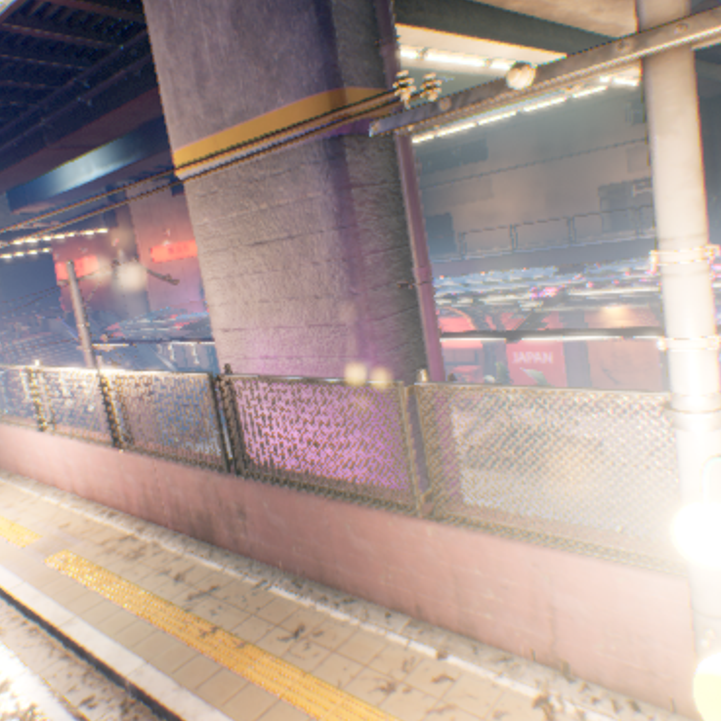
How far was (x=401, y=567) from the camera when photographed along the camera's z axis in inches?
229

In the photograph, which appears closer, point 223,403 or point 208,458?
point 223,403

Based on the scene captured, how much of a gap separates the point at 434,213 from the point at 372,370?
1905 inches

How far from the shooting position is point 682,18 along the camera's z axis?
287 cm

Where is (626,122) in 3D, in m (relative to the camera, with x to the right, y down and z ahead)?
(17.30, -16.11, 44.71)

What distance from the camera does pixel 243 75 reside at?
7481mm

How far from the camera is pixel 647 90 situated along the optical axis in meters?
3.11

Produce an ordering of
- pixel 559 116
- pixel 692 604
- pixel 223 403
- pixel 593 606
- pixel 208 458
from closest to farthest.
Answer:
pixel 692 604, pixel 593 606, pixel 223 403, pixel 208 458, pixel 559 116

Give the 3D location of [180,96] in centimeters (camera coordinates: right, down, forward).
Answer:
(-252, -368, 824)

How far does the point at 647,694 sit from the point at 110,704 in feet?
14.0

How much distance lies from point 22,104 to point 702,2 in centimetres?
1991

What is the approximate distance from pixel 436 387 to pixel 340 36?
4.32 m

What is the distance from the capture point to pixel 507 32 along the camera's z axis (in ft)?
39.6

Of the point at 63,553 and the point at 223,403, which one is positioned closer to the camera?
the point at 223,403

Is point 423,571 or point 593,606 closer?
point 593,606

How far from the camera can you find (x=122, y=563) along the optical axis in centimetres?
751

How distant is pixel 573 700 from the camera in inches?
192

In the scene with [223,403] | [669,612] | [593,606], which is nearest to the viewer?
[669,612]

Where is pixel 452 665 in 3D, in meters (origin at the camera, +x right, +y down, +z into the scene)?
(0.68, 2.43, 5.32)

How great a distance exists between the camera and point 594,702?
482cm

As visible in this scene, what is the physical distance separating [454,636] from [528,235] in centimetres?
4745

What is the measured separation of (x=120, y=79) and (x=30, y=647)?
44.8 ft

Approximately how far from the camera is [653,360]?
26852 mm
